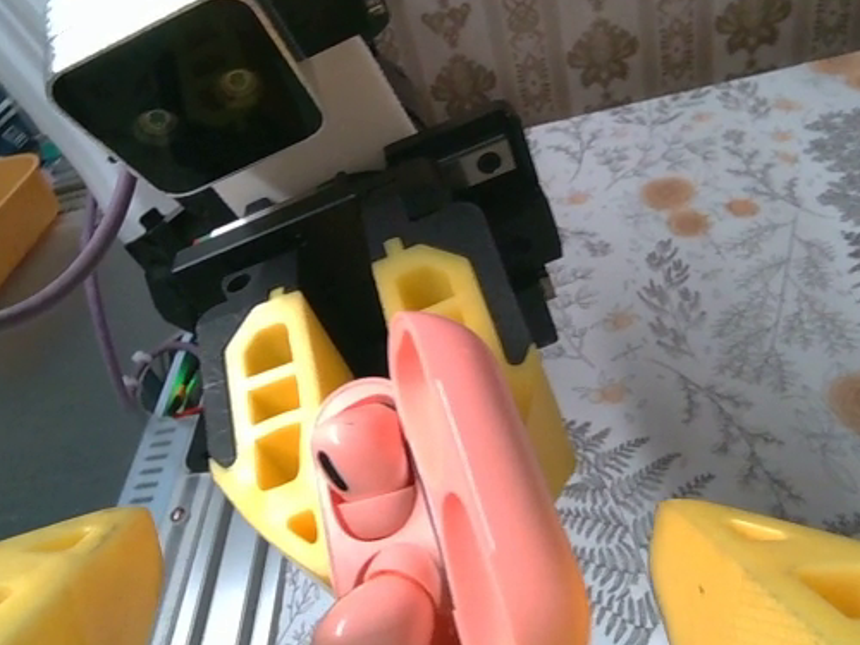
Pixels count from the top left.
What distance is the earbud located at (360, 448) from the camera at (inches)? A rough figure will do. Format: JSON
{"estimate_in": 4}
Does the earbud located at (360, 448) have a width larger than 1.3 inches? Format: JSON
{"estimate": false}
